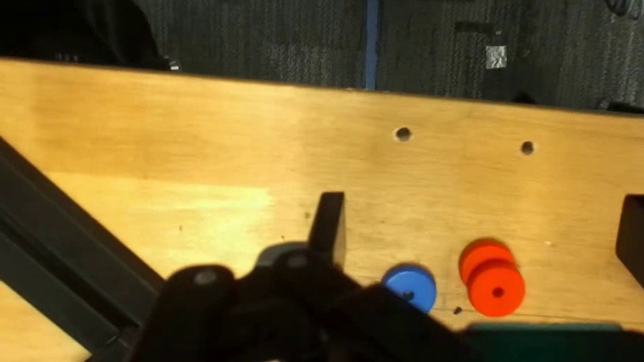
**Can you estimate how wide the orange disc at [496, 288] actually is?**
It measures about 0.036 meters.

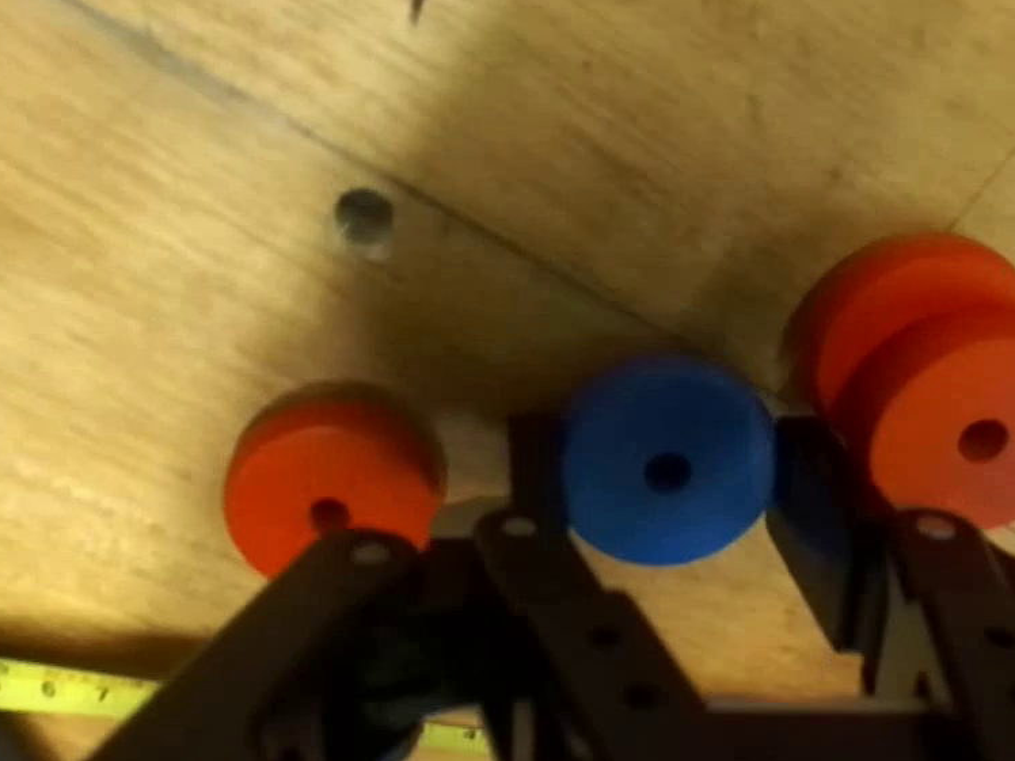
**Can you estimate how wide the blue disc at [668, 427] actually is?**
It measures about 0.033 meters.

